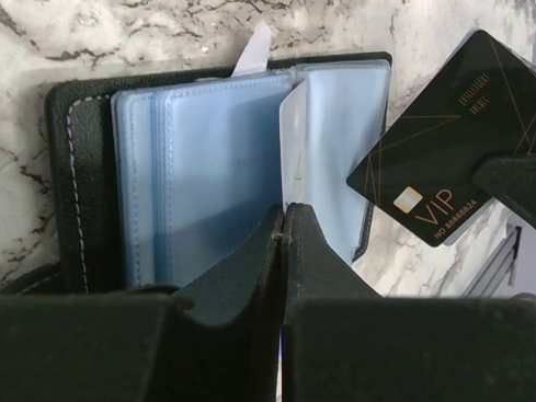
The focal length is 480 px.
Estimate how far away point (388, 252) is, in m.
0.29
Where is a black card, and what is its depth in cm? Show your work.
Position in the image: (488, 111)
Edge pixels: (400, 222), (531, 69)
Size in pixels = √((531 - 400)² + (222 - 69)²) = 201 px
Physical size ≈ 8.4 cm
Distance from the camera = focal length · physical size / size in pixels = 480 · 8.4 / 201 = 20.1 cm
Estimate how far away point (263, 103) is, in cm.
15.0
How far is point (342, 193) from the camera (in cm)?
21.0
